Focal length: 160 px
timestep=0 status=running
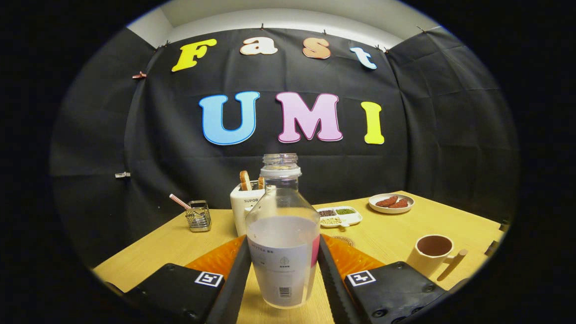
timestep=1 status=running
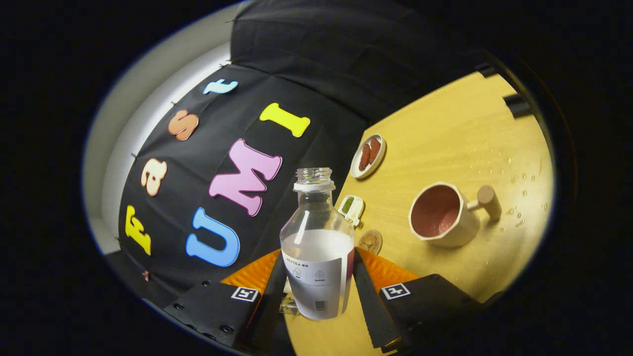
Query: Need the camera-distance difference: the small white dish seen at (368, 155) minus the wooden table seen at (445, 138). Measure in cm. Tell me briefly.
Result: Roughly 35.9 cm farther from the camera.
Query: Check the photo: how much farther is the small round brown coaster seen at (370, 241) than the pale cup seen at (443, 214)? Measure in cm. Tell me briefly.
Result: Something like 18.9 cm.
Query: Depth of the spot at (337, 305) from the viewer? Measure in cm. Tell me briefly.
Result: About 11.4 cm from the camera.
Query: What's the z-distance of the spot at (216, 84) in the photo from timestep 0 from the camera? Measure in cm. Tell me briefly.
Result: Close to 70.5 cm.
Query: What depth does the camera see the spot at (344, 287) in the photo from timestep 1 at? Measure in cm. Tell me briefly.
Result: Maybe 11.3 cm.
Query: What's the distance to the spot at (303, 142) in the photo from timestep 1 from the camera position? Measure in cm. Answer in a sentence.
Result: That's 84.3 cm.
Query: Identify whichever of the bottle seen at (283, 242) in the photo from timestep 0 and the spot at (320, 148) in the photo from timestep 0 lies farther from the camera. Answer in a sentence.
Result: The spot at (320, 148) in the photo from timestep 0 is the more distant one.
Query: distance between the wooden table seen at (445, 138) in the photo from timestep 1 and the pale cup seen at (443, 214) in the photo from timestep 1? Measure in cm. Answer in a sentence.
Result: It's about 23.5 cm.
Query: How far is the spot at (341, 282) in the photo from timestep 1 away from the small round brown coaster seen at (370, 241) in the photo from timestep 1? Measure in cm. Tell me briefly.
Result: Around 29.6 cm.
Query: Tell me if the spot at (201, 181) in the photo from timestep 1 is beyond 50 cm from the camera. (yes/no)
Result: yes
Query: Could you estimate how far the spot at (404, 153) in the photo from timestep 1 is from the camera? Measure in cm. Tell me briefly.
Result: Somewhere near 43.9 cm.
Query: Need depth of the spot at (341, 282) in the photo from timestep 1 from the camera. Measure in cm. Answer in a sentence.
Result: It's about 10.9 cm away.
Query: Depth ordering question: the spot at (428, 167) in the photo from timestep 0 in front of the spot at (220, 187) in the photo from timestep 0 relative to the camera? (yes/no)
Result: no
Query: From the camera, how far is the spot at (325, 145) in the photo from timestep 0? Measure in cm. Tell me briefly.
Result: Looks like 80.9 cm.
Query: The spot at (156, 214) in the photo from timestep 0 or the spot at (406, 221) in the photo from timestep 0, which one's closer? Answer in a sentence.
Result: It looks like the spot at (406, 221) in the photo from timestep 0 is nearer.
